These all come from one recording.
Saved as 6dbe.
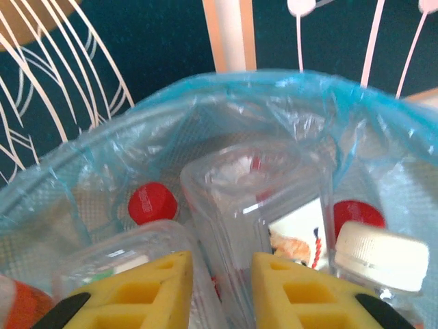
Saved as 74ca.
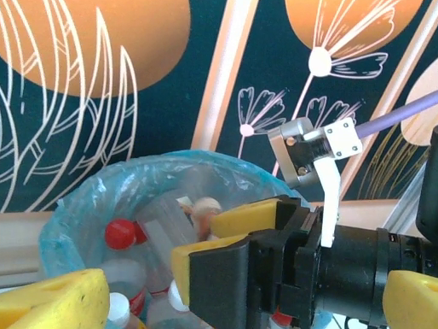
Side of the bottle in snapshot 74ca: left.
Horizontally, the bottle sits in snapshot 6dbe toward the right.
